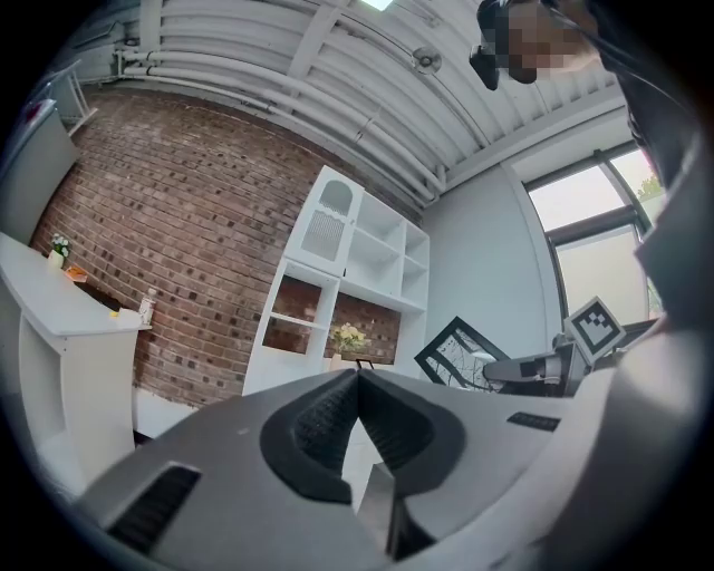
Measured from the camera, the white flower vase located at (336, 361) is 34 in away.
